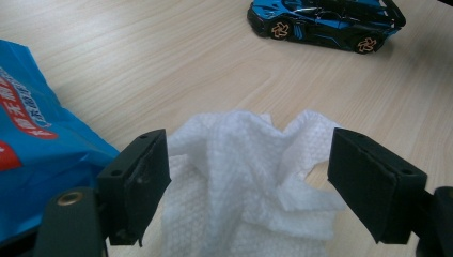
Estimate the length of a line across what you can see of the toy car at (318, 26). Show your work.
Physical span ~ 14.4 cm
Endpoints: (251, 26), (403, 26)
Span in the image = 403 - 251 = 152 px
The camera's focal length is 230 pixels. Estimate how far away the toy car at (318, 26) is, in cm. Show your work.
Depth = focal length * physical span / span in the image = 230 * 14.4 / 152 = 21.8 cm
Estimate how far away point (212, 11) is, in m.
0.251
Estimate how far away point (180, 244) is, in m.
0.125
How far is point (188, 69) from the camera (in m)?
0.199
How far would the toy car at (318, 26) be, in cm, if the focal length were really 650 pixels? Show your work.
Depth = focal length * physical span / span in the image = 650 * 14.4 / 152 = 61.6 cm
